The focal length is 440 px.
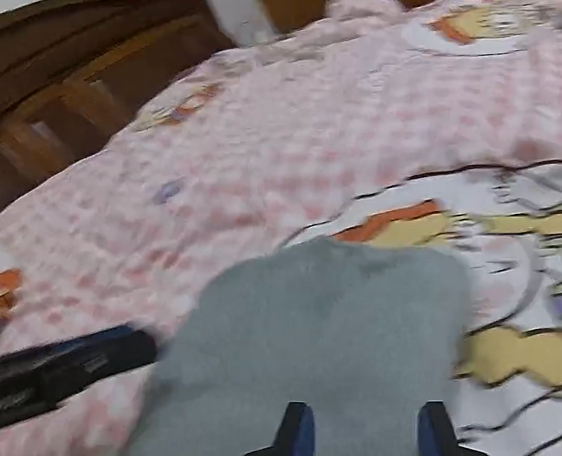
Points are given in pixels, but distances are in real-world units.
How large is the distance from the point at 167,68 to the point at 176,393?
4.821ft

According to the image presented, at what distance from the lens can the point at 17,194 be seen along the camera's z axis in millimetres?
967

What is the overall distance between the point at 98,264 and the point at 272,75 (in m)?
0.522

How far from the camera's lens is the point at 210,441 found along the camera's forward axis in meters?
0.191

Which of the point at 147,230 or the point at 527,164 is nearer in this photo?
the point at 527,164

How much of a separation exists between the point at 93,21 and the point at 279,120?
44.83 inches

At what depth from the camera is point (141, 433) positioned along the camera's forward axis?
213 millimetres

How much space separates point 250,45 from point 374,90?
1398 mm

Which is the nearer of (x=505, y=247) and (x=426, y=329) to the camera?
(x=426, y=329)

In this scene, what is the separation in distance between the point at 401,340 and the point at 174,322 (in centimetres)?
23.2

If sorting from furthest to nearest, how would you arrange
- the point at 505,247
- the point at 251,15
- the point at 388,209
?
the point at 251,15
the point at 388,209
the point at 505,247

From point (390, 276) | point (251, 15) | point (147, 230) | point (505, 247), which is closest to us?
point (390, 276)

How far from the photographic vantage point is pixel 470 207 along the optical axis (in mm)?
319

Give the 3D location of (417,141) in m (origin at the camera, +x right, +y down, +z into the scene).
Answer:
(0.128, -0.086, 0.408)

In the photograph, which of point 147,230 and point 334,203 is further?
point 147,230

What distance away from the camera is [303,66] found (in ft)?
2.725

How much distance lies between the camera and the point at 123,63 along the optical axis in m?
1.349

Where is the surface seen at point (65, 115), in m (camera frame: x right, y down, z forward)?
(-0.626, -0.337, 1.141)

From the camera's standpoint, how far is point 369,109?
50.5 centimetres

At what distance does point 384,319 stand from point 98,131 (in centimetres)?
118.8

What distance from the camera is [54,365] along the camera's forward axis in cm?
16.2

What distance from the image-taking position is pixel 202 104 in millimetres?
836

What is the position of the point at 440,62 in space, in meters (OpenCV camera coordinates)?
(0.203, -0.232, 0.546)
